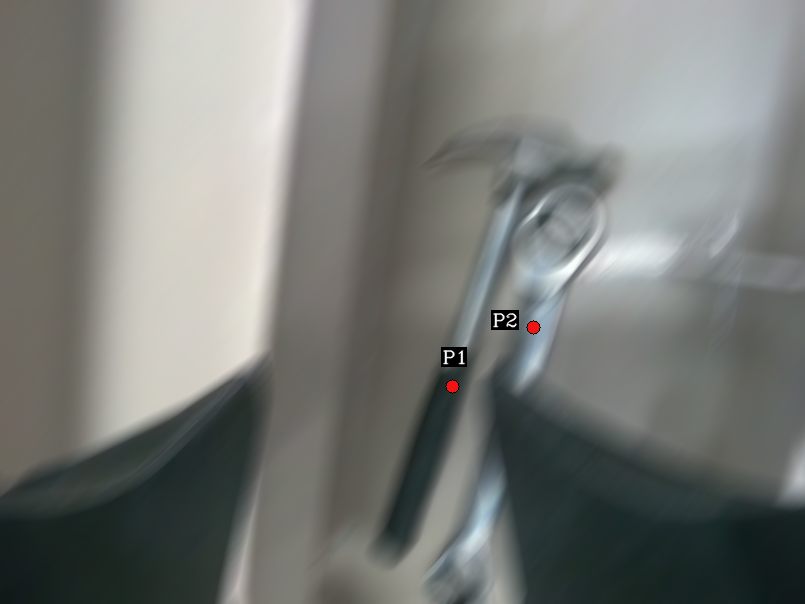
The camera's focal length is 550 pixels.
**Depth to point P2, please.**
27.9cm or so.

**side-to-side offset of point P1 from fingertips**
Looks like 4.9cm right.

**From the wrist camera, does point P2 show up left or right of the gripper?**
Point P2? right.

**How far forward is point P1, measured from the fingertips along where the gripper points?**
It's 7.4cm.

